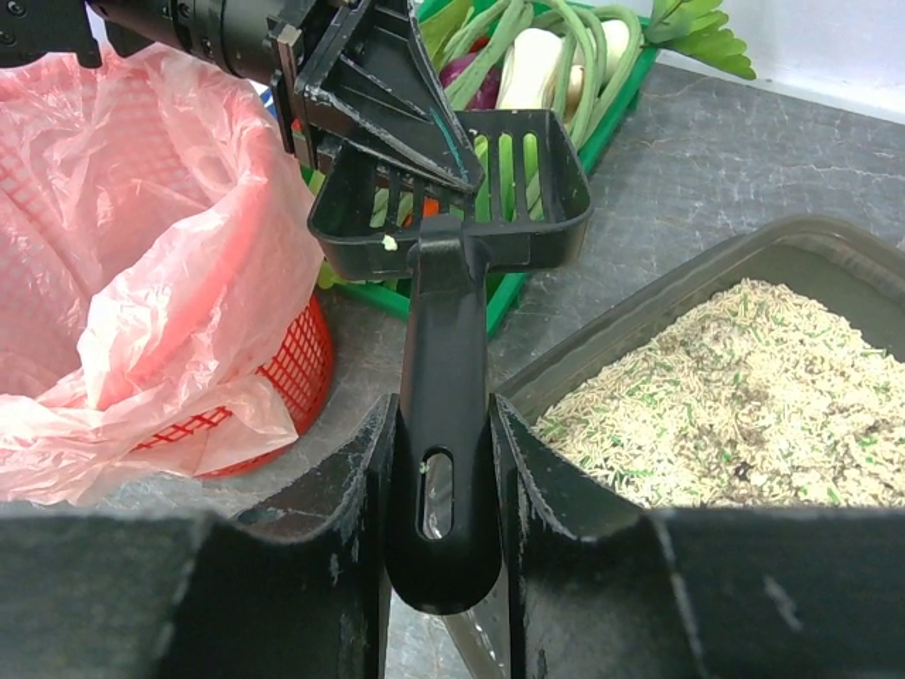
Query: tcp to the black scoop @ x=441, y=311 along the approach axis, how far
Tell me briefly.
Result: 2.6 centimeters.
